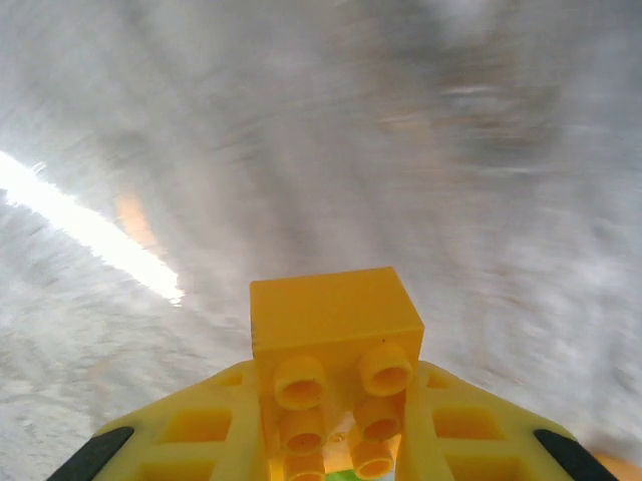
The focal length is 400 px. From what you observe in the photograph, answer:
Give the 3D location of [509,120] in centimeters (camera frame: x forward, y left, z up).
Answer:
(13.1, -6.2, 4.1)

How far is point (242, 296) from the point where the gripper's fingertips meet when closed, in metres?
0.05

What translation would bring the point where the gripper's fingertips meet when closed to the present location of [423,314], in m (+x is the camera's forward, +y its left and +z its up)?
(0.063, -0.038, 0.006)

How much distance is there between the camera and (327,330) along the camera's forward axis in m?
0.07

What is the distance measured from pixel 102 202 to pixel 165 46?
0.149 ft

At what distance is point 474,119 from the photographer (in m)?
0.13

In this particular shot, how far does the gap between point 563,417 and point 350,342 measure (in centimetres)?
20.3

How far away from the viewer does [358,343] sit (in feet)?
0.24

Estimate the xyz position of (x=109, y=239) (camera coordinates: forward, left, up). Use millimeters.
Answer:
(114, 63, 0)

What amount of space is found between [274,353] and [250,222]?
60 millimetres

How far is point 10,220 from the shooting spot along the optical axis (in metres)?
0.10

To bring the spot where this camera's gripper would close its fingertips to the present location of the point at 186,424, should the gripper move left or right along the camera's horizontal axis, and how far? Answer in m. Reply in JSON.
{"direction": "left", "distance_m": 0.026}

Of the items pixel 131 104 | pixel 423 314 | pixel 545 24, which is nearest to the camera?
pixel 131 104

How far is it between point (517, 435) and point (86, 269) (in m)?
0.12

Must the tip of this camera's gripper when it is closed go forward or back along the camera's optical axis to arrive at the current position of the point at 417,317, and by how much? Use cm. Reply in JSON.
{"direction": "back", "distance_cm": 1.7}

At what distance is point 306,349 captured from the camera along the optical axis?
0.07 m

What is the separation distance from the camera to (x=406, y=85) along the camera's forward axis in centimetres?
11.8

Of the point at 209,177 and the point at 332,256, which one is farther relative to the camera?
the point at 332,256

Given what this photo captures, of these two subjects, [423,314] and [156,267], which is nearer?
[156,267]

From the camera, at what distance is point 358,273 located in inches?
3.46

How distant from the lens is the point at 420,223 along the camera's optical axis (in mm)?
139

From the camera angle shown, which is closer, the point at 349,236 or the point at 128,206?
the point at 128,206

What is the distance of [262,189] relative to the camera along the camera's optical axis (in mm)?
119

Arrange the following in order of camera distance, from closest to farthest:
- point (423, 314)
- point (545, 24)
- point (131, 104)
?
point (131, 104) → point (545, 24) → point (423, 314)

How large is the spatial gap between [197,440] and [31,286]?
7.8 centimetres

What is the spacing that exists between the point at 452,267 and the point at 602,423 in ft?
0.54

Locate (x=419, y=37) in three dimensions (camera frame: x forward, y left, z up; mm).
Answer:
(113, -27, 59)
